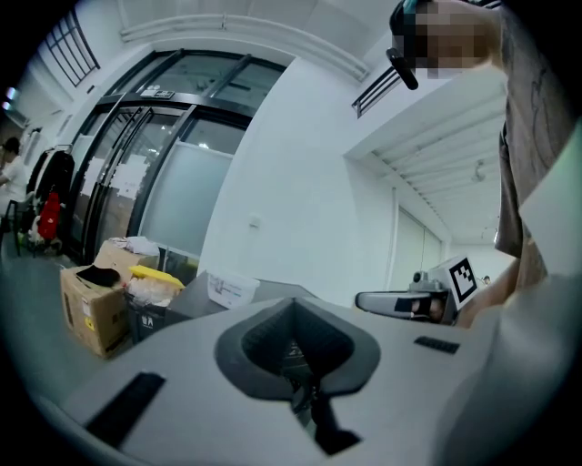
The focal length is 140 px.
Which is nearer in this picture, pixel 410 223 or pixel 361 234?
pixel 361 234

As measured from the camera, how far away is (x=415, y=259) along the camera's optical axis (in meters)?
2.36

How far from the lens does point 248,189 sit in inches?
45.83

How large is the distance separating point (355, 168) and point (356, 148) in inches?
10.83

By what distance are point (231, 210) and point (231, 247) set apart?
1.012ft

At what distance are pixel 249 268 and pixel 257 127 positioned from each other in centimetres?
141.8

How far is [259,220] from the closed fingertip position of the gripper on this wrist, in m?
1.12

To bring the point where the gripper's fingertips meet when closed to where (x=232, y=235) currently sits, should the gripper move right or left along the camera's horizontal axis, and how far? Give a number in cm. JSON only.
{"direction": "left", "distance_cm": 50.4}

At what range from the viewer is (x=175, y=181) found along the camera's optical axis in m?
1.24

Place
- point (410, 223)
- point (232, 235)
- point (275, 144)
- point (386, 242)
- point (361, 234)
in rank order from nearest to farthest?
point (232, 235) → point (275, 144) → point (361, 234) → point (386, 242) → point (410, 223)

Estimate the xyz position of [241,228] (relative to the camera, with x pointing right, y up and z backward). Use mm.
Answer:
(-426, 23, -1127)

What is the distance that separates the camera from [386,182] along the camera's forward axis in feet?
6.17

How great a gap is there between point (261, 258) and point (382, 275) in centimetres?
171.3

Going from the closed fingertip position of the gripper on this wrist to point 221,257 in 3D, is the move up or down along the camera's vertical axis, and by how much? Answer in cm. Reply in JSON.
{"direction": "down", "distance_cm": 15.8}

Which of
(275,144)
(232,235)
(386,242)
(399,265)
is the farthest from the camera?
(399,265)

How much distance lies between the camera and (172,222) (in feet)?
3.97

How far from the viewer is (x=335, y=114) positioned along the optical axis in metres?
1.62

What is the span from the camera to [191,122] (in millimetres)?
1340

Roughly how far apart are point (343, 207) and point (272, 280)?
3.601 feet

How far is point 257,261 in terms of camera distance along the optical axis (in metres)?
1.16

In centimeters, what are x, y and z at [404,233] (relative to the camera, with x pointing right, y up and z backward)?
(216.9, -3.6, -220.5)

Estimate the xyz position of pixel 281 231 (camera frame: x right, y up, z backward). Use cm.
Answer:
(-9.2, 0.0, -124.2)

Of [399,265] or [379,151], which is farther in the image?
[399,265]

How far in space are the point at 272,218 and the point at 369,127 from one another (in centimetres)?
144.4

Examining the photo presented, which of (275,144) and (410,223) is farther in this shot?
(410,223)

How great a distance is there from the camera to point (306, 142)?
1.40m

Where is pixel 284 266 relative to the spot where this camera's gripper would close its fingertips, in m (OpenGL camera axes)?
(-0.075, -0.264, -1.121)
